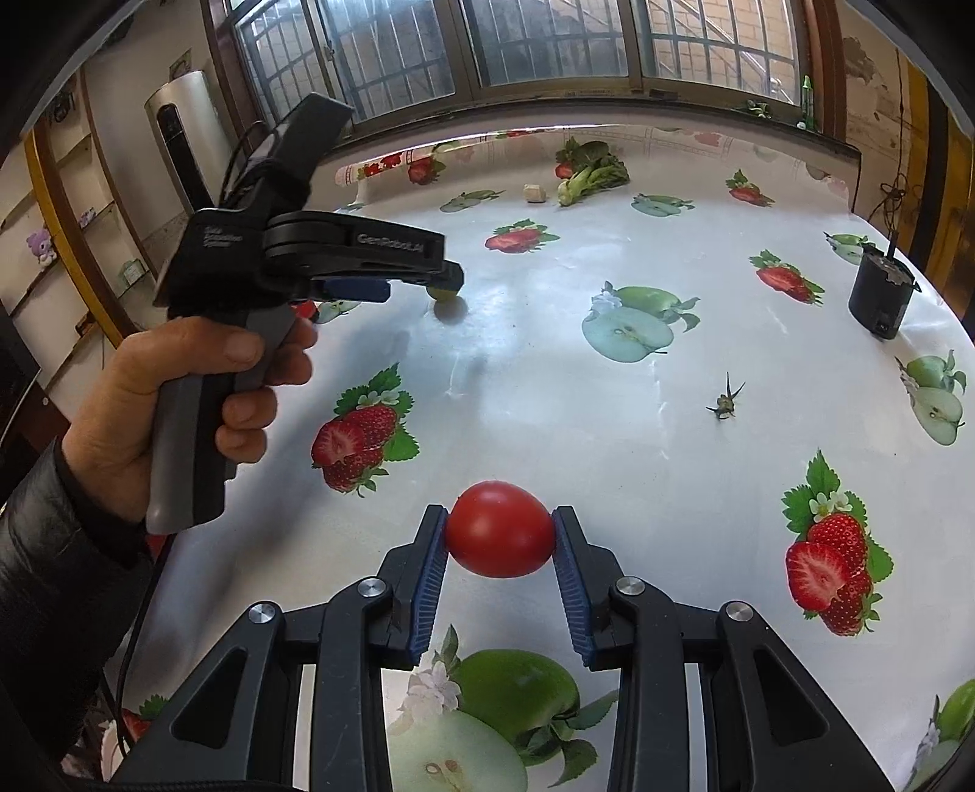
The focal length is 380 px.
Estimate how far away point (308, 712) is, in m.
0.112
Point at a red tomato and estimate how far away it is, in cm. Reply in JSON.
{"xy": [499, 529], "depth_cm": 10.5}
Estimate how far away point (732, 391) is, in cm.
18.1
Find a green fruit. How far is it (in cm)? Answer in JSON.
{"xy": [509, 688], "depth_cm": 11.5}
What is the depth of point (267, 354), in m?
0.145
